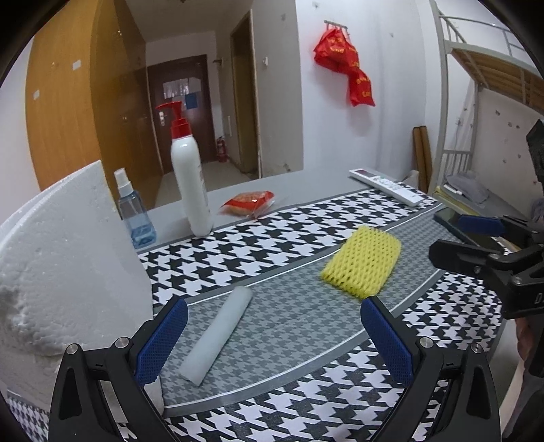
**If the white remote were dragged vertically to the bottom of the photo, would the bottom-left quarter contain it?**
No

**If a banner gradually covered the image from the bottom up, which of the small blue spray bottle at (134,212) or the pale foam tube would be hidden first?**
The pale foam tube

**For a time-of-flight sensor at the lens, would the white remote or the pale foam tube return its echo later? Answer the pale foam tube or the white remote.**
The white remote

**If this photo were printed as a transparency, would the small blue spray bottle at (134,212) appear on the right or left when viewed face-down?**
Right

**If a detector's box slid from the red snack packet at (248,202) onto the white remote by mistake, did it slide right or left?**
Right

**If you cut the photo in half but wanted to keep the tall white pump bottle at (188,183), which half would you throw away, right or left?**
Right

